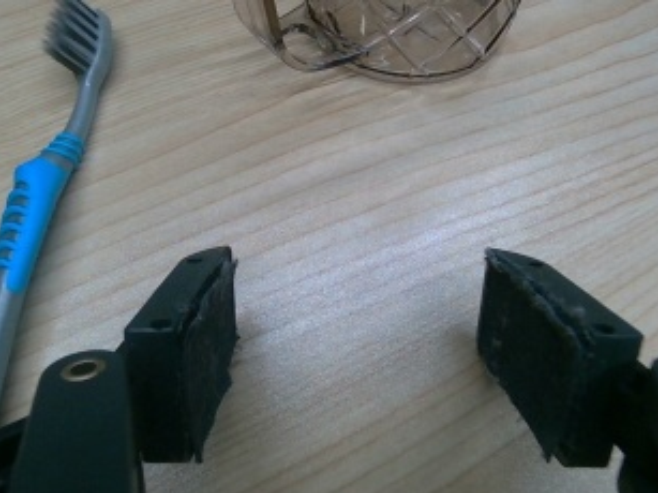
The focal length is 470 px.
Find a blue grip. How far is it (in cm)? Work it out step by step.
Location: (39, 176)
Opposite edges: (8, 198), (50, 216)
Size in the image = √((50 - 8)² + (216 - 198)²) = 46 px
True size ≈ 1.1 cm
Depth = focal length × true size / size in the image = 470 × 1.1 / 46 = 11.2 cm
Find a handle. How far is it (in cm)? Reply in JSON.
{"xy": [326, 52], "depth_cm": 14.4}
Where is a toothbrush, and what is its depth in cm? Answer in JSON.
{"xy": [78, 46], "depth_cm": 14.2}
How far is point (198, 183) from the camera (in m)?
0.130
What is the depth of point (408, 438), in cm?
9.6
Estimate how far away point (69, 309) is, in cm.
11.1
